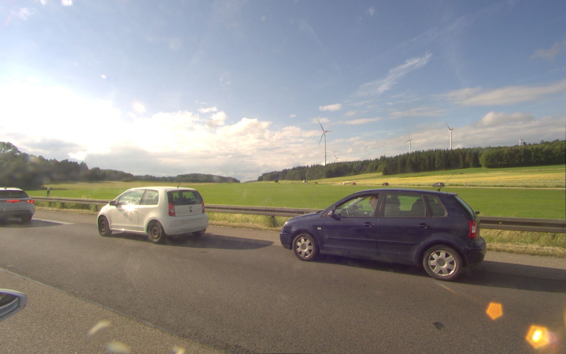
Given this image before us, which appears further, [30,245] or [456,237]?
[30,245]

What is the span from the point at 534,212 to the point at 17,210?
37.5 m

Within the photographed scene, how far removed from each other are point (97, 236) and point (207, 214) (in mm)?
3391

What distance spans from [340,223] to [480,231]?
2222 mm

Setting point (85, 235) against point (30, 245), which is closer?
point (30, 245)

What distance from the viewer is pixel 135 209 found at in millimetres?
7985

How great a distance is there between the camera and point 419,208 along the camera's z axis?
18.6 feet

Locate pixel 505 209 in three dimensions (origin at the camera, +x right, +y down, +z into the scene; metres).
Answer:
(23.54, 2.74, 30.74)

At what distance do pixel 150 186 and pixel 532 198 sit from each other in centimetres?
5736

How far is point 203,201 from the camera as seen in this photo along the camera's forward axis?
28.0ft

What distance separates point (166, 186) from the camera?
8.13 meters

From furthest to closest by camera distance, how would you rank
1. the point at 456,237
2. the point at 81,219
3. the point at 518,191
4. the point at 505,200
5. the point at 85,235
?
1. the point at 518,191
2. the point at 505,200
3. the point at 81,219
4. the point at 85,235
5. the point at 456,237

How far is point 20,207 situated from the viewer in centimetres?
1173

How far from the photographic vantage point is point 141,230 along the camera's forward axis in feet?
25.7

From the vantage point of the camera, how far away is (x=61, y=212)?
53.4 feet

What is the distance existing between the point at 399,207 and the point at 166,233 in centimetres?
552

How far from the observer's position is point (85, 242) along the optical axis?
7.62 meters

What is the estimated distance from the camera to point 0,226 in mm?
10732

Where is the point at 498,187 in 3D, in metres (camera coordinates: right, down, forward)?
(58.51, 1.32, 78.72)

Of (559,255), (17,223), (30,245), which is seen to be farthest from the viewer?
(17,223)

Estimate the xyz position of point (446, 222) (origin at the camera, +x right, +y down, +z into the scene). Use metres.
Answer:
(2.58, 0.62, 4.60)

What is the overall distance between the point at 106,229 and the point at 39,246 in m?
1.69

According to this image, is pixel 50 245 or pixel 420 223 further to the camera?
pixel 50 245
